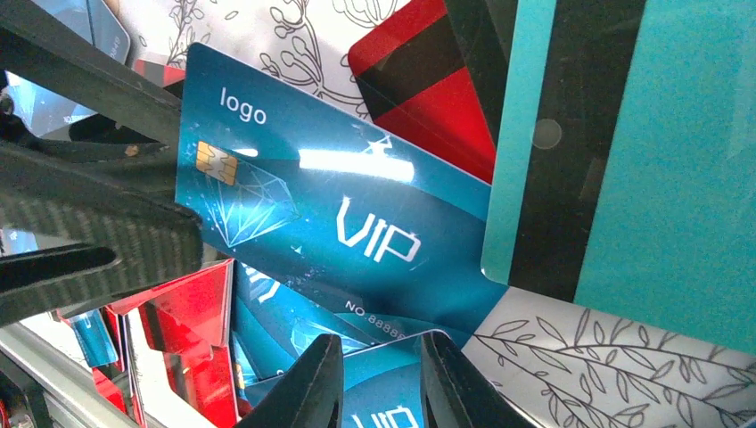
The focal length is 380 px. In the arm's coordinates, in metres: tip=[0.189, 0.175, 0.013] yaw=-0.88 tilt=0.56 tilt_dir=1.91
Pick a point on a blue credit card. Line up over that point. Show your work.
Blue credit card: at (326, 202)
Spot straight below the gripper: (397, 343)
Offset right in the picture ≈ -0.015 m
Offset up in the picture ≈ 0.037 m
Picture right, in the arm's axes = (cos(yaw), sin(yaw)) = (cos(-0.88), sin(-0.88)) = (0.637, -0.771)
Picture up, in the arm's axes = (-sin(yaw), cos(yaw)) = (0.771, 0.637)
Move = offset right × picture right + offset up × picture up = -0.015 × (0.637, -0.771) + 0.037 × (0.771, 0.637) = (0.019, 0.035) m
Target = tip + move = (0.189, 0.175) + (0.019, 0.035) = (0.208, 0.210) m
Length of the move = √(0.019² + 0.035²) = 0.040 m
Lined up before moving (within 0.02 m)? 0.040 ≥ 0.02, so no
